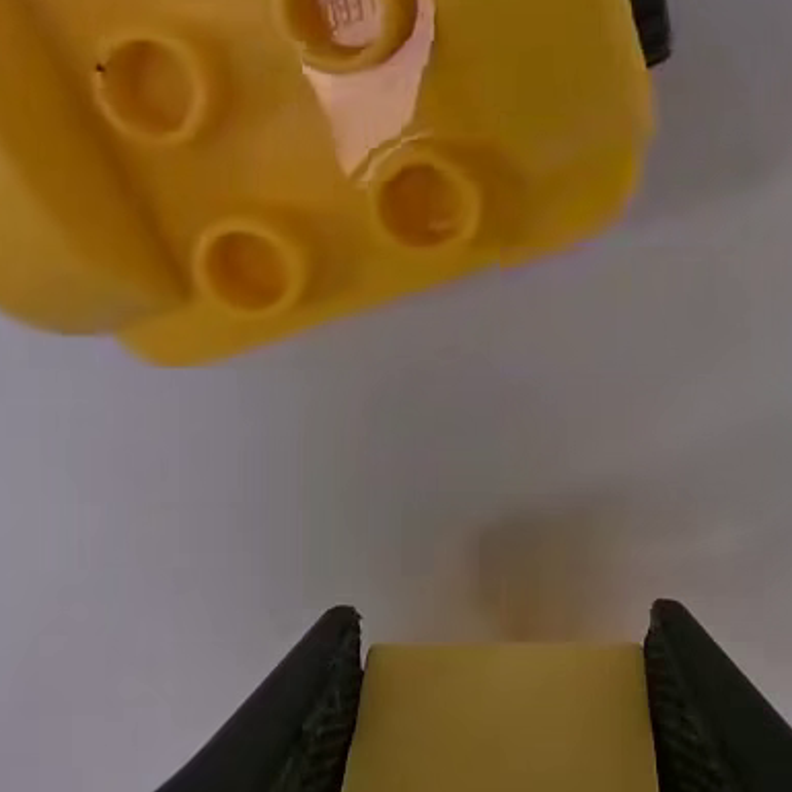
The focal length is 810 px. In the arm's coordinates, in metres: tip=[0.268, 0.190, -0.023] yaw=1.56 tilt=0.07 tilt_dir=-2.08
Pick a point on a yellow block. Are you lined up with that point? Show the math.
Yellow block: pixel (521, 741)
Spot straight below the gripper: (508, 650)
Gap right in the picture: about 0.002 m
Gap up in the picture: about 0.001 m
Picture right, in the arm's axes = (cos(yaw), sin(yaw)) = (cos(1.56), sin(1.56)) = (0.011, 1.000)
Picture up, in the arm's axes = (-sin(yaw), cos(yaw)) = (-1.000, 0.011)
Move = gap right * picture right + gap up * picture up = 0.002 * (0.011, 1.000) + 0.001 * (-1.000, 0.011) = (-0.001, 0.002) m
Goal = tip + move = (0.268, 0.190) + (-0.001, 0.002) = (0.267, 0.192) m
Distance to move = sqrt((-0.001)^2 + 0.002^2) = 0.002 m
Lined up (within 0.02 m)? 0.002 < 0.02, so yes
